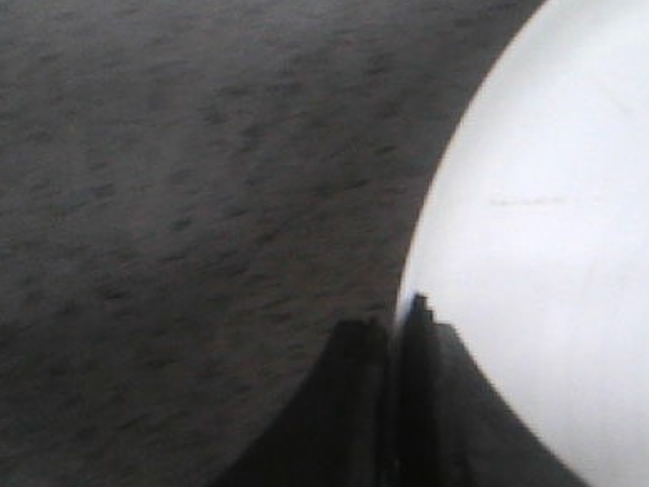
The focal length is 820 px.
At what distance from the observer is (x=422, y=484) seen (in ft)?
0.320

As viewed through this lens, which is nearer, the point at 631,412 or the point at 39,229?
the point at 631,412

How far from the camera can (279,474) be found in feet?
0.264

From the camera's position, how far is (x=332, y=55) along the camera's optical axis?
22.4cm

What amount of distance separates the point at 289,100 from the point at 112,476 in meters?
0.100

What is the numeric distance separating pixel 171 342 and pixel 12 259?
4.0cm

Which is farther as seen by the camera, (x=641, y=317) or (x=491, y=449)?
(x=641, y=317)

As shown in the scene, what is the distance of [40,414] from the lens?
190 mm

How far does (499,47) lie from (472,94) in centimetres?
1.8

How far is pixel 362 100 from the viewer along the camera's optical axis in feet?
0.734

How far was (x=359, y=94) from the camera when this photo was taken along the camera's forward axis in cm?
22.4

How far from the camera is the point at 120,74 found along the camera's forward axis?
0.208 m

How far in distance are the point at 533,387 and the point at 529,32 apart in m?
0.073

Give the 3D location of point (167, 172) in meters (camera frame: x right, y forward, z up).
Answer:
(-0.039, 0.206, 0.018)

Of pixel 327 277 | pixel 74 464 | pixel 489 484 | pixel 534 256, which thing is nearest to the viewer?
pixel 489 484

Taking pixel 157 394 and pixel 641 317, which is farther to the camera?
pixel 157 394

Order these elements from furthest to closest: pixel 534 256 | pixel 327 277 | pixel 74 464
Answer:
pixel 327 277 > pixel 74 464 > pixel 534 256

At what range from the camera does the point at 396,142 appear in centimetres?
22.4

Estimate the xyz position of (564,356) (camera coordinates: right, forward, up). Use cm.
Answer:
(5.0, 16.8, -2.3)

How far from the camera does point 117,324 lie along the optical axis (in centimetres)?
19.8

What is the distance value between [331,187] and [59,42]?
0.076m

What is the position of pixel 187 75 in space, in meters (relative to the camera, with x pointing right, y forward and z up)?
(-0.035, 0.212, 0.043)

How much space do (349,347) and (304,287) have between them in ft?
0.314
